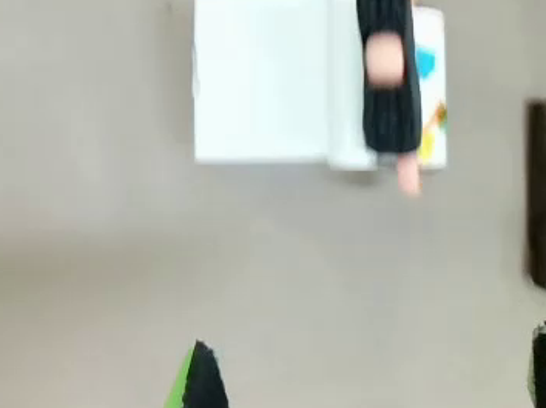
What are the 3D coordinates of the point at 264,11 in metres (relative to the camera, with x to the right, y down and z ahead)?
(-0.006, -0.109, 0.304)

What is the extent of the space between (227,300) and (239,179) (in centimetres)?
7.8

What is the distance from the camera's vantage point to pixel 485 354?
458 millimetres

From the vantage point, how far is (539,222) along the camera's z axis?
45.8 centimetres

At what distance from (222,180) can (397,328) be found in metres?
0.179

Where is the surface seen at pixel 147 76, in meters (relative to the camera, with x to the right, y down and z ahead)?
(-0.074, -0.074, 0.317)

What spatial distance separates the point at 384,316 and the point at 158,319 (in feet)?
0.556

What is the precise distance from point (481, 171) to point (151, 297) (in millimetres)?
276

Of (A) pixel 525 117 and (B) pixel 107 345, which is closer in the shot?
(B) pixel 107 345

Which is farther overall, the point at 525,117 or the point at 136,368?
the point at 525,117

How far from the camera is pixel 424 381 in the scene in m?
0.430

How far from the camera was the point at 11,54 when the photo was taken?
28.3cm

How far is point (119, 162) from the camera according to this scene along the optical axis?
316 mm

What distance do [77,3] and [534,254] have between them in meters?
0.419

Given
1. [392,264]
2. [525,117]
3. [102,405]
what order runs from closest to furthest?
[102,405]
[392,264]
[525,117]

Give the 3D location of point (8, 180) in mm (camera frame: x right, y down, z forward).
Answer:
(-148, -11, 290)

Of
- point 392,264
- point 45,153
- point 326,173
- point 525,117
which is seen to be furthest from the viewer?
point 525,117

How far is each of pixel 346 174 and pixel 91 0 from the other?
7.90 inches

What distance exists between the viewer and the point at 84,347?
0.316 metres

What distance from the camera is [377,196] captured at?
0.392 m

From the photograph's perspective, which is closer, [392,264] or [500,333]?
[392,264]

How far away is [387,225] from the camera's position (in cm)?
39.8

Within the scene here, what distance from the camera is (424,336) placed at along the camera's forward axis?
16.70 inches
